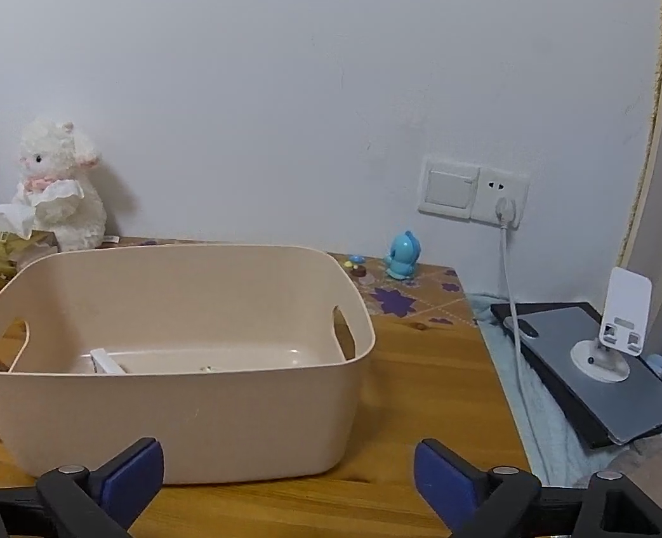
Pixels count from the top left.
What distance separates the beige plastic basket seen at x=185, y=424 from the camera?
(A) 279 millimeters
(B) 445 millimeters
(A)
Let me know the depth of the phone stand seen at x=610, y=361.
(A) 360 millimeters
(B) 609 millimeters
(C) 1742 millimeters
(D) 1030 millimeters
(B)
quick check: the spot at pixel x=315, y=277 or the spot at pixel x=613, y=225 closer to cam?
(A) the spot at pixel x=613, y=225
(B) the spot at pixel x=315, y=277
(B)
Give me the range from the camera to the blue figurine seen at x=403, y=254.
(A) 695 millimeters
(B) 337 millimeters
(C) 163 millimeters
(A)
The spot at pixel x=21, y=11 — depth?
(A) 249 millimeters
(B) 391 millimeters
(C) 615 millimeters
(C)
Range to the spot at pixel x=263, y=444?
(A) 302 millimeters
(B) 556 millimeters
(A)
